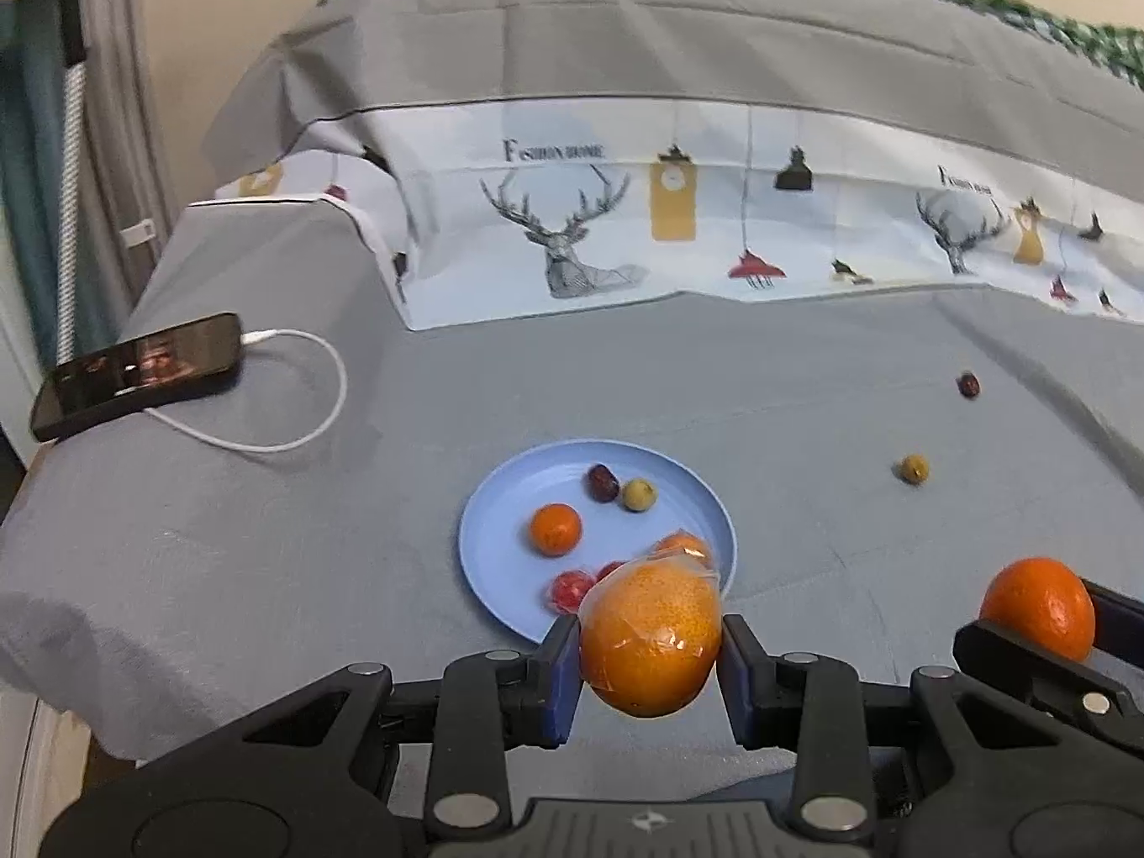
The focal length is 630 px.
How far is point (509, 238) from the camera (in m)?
0.718
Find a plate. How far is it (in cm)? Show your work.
Pixel: (503, 539)
Edge pixels: (460, 564), (717, 497)
Span in the image = sqrt((717 - 460)^2 + (564 - 497)^2) = 266 px
Physical span ≈ 20.0 cm
Distance from the camera = focal length * physical span / span in the image = 630 * 20.0 / 266 = 47.4 cm
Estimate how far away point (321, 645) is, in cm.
29.2
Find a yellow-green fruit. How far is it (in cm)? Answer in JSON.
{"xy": [638, 496], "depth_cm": 48.1}
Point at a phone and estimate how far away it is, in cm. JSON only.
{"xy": [139, 373], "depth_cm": 29.0}
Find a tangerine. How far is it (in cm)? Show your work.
Pixel: (554, 529)
Edge pixels: (528, 530), (582, 530)
Span in the image = 582 - 528 = 54 px
Physical span ≈ 3.8 cm
Distance from the camera = focal length * physical span / span in the image = 630 * 3.8 / 54 = 44.3 cm
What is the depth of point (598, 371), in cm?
62.1
